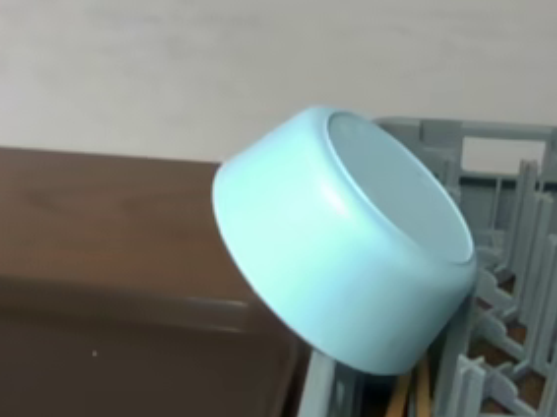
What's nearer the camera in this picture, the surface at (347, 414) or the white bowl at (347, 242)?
The white bowl at (347, 242), I think.
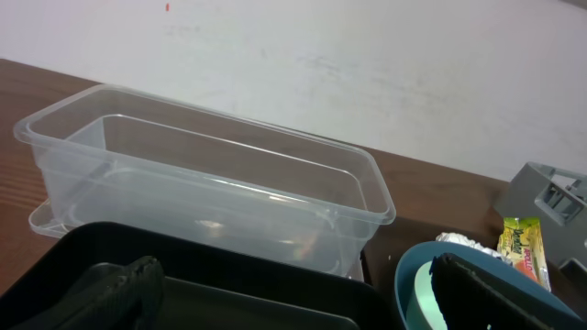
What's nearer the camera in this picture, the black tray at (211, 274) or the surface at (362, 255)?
The black tray at (211, 274), I think.
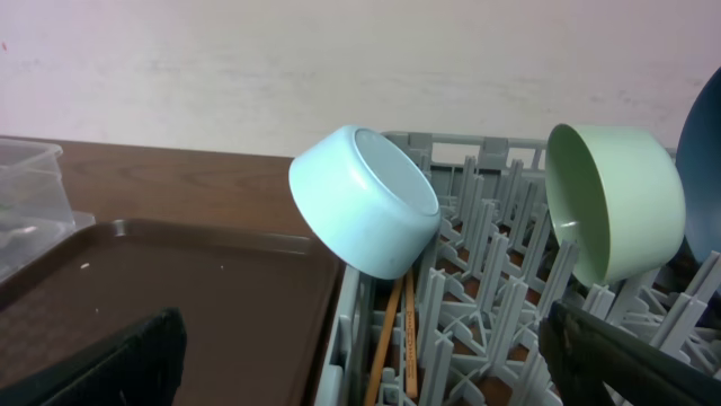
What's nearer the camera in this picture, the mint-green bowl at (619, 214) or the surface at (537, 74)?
The mint-green bowl at (619, 214), I think.
